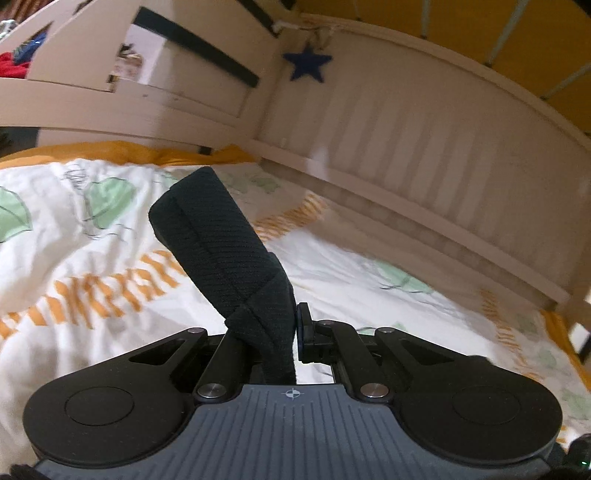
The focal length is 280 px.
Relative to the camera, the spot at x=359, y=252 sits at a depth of 0.930 meters.
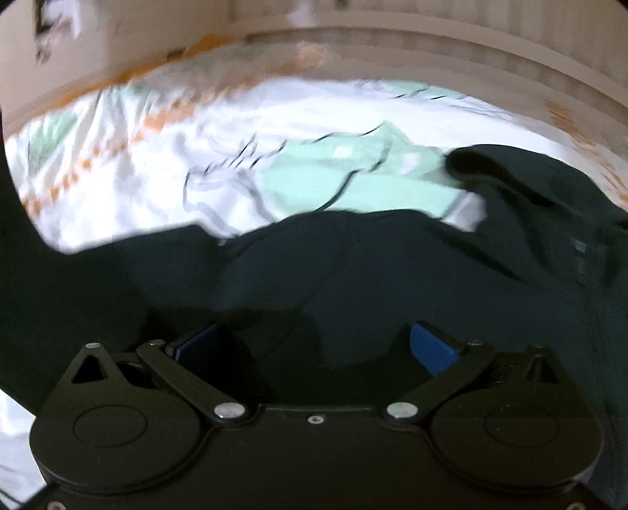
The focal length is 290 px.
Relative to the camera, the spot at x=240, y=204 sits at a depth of 0.223 meters.
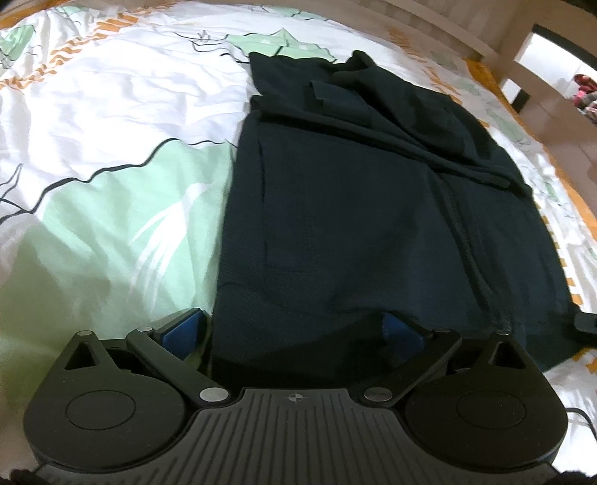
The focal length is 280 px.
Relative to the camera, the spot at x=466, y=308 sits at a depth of 0.160 meters.
